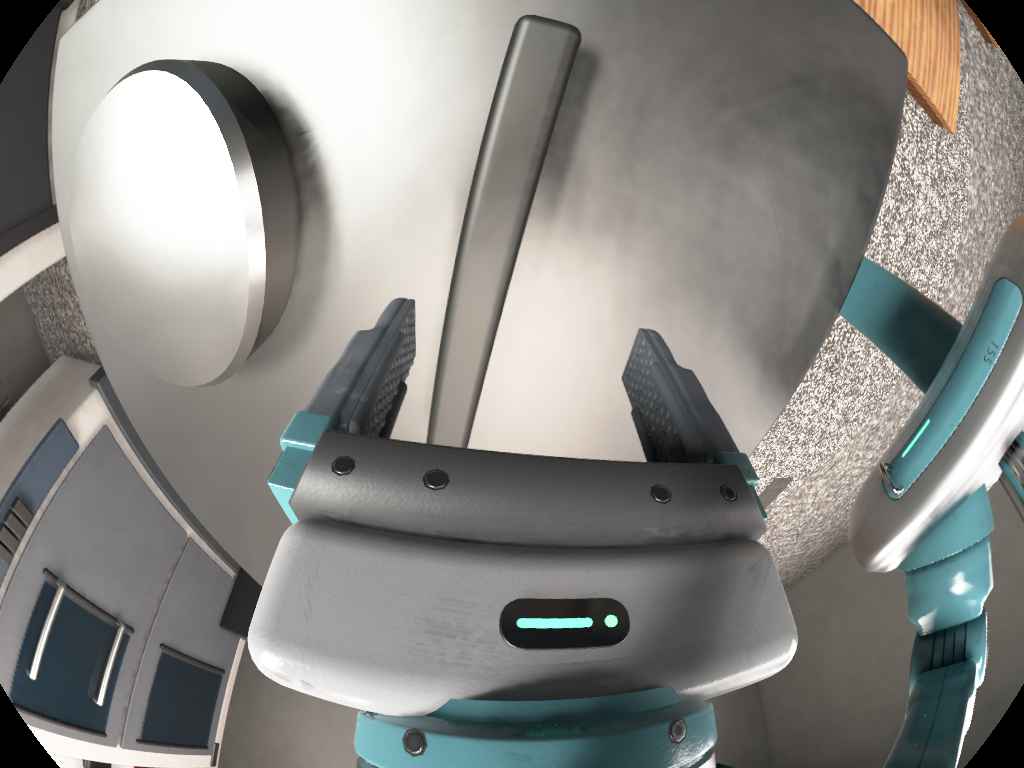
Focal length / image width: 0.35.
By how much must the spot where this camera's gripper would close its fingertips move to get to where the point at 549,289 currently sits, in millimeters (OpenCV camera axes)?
(19, -44, 80)

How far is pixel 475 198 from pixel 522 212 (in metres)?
0.026

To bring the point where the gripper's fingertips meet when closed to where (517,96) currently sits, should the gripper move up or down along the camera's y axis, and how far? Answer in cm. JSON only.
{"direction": "up", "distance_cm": 12.2}

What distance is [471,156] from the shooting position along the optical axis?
0.180 m

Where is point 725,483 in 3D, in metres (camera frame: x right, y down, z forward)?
(0.047, 0.022, 0.067)

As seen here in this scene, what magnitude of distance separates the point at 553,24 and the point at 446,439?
0.285 metres

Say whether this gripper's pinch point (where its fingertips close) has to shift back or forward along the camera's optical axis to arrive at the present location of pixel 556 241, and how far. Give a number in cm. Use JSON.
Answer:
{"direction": "forward", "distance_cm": 6.0}

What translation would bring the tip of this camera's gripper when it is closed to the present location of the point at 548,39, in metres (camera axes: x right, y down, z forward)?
(0.012, -0.148, -0.037)

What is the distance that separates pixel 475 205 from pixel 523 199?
0.026 m

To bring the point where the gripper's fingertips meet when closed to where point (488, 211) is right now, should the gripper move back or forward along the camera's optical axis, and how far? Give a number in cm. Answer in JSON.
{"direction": "forward", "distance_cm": 2.2}

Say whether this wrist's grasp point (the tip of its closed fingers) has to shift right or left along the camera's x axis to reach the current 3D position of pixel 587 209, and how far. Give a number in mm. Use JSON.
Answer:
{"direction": "right", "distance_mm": 40}

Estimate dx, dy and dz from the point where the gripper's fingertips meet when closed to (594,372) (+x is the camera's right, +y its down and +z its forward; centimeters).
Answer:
(5.8, 1.0, 12.1)

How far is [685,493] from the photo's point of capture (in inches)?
2.54

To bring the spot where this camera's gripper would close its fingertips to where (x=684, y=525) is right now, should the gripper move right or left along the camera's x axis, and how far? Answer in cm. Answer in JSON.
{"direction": "right", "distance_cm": 2.7}

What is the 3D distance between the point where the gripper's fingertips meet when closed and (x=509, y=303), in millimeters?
94

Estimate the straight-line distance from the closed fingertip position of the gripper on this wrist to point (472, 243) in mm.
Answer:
72

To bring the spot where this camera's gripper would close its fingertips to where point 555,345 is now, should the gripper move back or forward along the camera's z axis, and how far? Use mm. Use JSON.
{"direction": "forward", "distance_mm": 107}

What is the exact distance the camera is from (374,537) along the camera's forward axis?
50 millimetres

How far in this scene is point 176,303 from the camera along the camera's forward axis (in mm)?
173

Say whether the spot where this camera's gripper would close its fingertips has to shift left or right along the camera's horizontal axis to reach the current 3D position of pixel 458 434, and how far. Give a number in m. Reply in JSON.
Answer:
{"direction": "left", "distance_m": 0.047}
